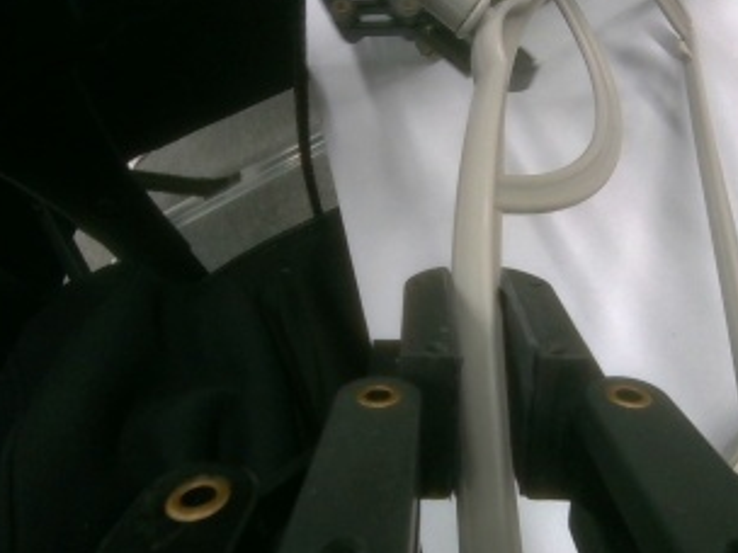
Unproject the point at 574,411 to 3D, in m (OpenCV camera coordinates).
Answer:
(0.028, 0.019, 0.070)

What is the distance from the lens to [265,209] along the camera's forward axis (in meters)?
1.43

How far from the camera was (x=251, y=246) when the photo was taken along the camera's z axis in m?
1.38

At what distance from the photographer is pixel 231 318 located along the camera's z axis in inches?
13.03

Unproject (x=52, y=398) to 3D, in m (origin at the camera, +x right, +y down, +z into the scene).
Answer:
(-0.157, 0.061, 0.280)

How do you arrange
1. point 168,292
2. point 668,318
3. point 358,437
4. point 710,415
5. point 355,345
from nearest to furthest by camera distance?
point 358,437
point 710,415
point 668,318
point 355,345
point 168,292

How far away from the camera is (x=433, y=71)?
338mm

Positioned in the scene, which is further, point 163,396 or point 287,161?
point 287,161

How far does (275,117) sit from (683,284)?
1558mm

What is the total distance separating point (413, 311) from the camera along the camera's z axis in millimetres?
87

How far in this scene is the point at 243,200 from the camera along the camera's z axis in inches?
58.58

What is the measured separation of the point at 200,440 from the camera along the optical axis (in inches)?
10.28

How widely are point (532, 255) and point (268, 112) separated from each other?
1.55 meters

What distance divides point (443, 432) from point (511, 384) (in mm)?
16

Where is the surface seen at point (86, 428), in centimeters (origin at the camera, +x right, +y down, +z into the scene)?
(-13.5, 7.3, 26.8)

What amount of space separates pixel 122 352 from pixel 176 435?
7.3cm

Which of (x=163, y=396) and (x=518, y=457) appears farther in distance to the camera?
(x=163, y=396)

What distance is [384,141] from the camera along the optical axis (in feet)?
1.06

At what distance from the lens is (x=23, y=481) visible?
24.0 cm

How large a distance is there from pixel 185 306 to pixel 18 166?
0.510ft

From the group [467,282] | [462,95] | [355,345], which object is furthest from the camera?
[462,95]

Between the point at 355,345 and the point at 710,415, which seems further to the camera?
the point at 355,345

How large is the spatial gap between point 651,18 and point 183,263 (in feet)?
1.29
